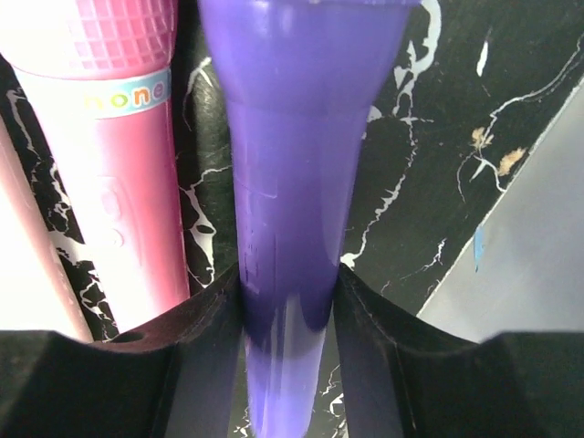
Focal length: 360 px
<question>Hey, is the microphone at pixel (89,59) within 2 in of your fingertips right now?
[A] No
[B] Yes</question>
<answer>A</answer>
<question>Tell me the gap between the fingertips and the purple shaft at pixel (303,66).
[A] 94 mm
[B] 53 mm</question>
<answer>A</answer>
